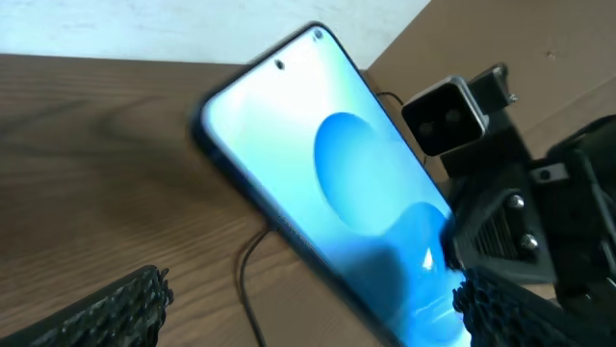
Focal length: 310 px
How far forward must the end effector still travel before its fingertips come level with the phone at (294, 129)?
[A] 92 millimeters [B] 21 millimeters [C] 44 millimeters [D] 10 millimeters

[B] 21 millimeters

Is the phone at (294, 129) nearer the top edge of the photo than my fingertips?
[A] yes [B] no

[A] yes

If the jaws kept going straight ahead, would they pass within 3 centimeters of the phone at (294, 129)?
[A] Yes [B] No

[B] No

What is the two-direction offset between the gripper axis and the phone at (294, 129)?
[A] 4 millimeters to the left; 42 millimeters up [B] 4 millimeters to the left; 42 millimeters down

[A] 4 millimeters to the left; 42 millimeters up

